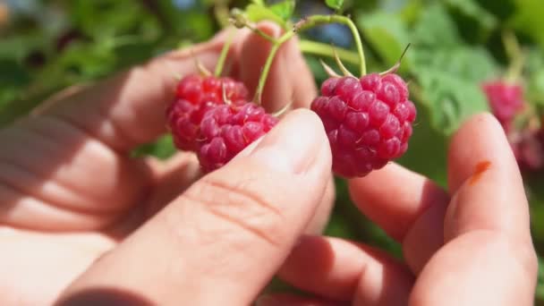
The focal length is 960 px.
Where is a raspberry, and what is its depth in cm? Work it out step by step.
Position in the image: (365, 121)
Edges: (356, 175), (373, 73)
Size in the image = sqrt((373 - 356)^2 + (175 - 73)^2) = 103 px
Real size: about 1.9 cm
Distance = focal length * real size / size in the image = 960 * 1.9 / 103 = 17.7 cm
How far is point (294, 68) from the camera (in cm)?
22.5
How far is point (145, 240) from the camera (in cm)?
15.6
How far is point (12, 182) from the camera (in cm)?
23.6
